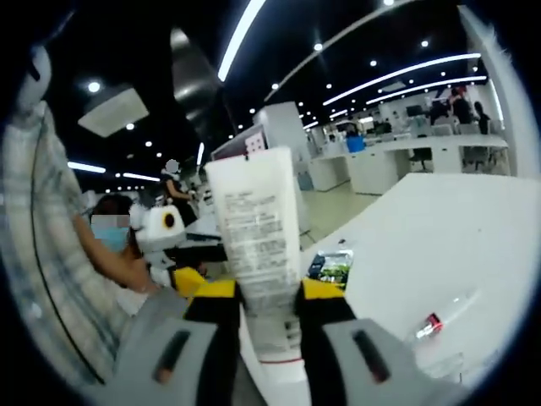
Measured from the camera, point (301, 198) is 2.149 meters away.
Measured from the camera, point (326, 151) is 3.395 meters away.
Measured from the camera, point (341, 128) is 4.888 meters away.
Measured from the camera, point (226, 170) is 0.090 meters away.
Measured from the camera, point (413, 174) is 0.787 meters away.
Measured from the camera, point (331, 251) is 0.478 meters away.
